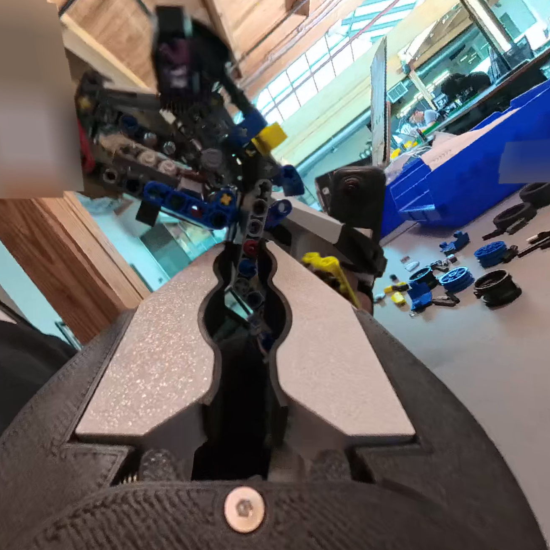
(1) How far off is the surface at (92,24) from whoever took this picture (millimetres)?
Solution: I'd say 2908 millimetres.
(2) dist the surface at (165,387) to the surface at (92,503) (millimetres)?
Solution: My estimate is 25 millimetres.
(3) please estimate depth for the surface at (250,419)
Answer in millimetres.
Solution: 343 millimetres.
(4) Compare the surface at (427,178) with the surface at (165,387): which one is closer to the camera?
Solution: Closer: the surface at (165,387)
(5) Going by depth from the camera, is the surface at (307,295) the nearer one relative to the surface at (92,503)?
Solution: no
